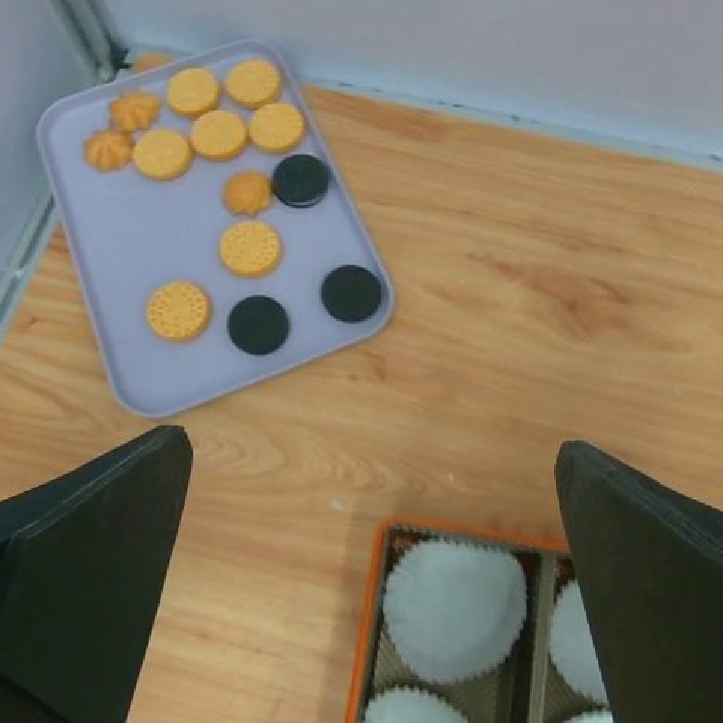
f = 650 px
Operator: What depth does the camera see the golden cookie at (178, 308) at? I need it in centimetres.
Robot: Around 49 cm
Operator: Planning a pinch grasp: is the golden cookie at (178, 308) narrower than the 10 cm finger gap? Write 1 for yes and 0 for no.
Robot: 1
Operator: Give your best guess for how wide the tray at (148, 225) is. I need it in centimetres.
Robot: Around 22 cm
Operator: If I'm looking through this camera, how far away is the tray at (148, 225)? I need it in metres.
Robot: Around 0.53 m
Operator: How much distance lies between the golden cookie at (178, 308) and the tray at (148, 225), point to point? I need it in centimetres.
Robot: Around 9 cm
